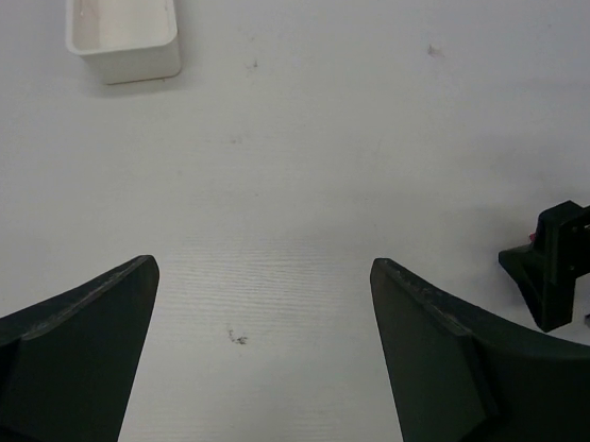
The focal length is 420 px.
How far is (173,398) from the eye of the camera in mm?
328

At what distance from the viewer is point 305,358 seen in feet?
1.123

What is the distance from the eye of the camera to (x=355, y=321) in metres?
0.353

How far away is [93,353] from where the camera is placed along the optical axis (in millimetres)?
97

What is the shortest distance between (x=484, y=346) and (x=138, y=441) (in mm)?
326

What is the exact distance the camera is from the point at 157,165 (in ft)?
1.271

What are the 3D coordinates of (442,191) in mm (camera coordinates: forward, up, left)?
(393, 27, -138)

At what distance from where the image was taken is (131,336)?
122 mm

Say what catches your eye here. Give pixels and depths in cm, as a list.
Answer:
- tray [140, 63]: 38.1 cm

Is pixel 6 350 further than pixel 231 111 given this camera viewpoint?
No

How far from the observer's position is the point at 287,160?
1.296 feet

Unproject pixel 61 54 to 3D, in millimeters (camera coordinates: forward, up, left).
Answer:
(420, 174, 244)

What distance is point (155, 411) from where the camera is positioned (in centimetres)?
32.4

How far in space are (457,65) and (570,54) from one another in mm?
125

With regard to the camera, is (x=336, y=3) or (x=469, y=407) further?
(x=336, y=3)

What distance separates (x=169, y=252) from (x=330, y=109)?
0.207m

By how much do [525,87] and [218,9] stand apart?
33.5 cm

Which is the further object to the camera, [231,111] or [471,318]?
[231,111]
